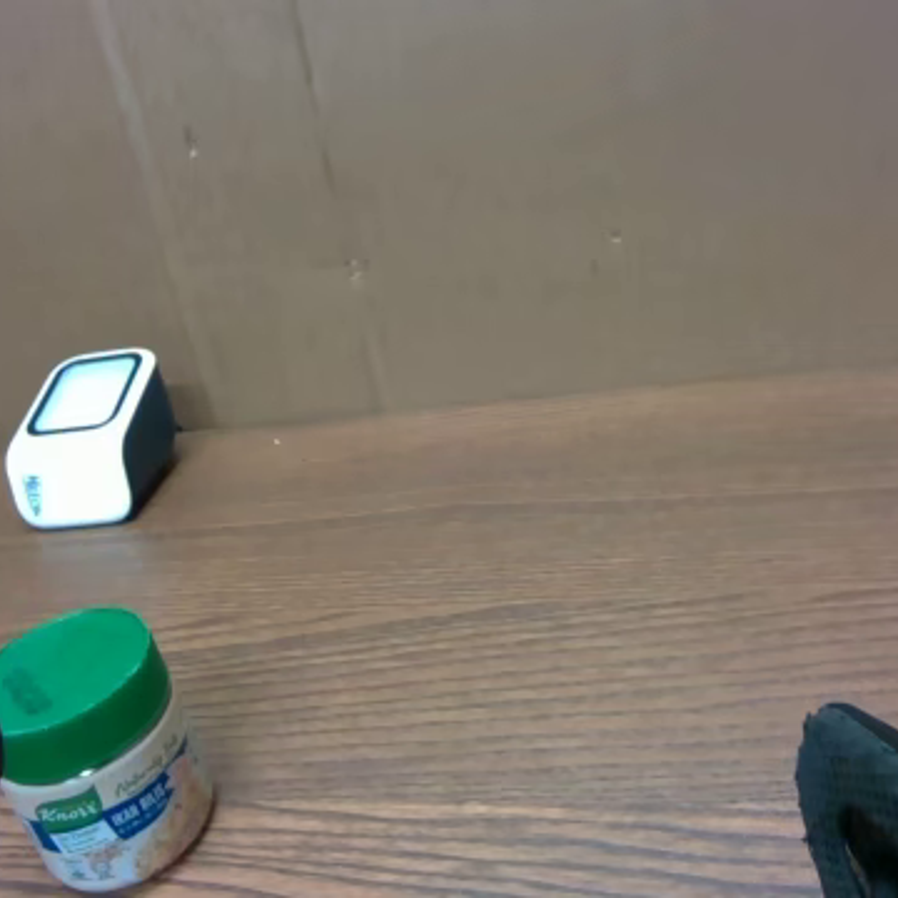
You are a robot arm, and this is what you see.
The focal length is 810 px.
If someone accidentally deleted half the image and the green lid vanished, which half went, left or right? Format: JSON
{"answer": "left"}
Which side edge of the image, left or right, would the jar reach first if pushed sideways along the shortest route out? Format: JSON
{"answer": "left"}
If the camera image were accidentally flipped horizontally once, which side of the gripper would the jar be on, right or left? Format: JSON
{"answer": "right"}
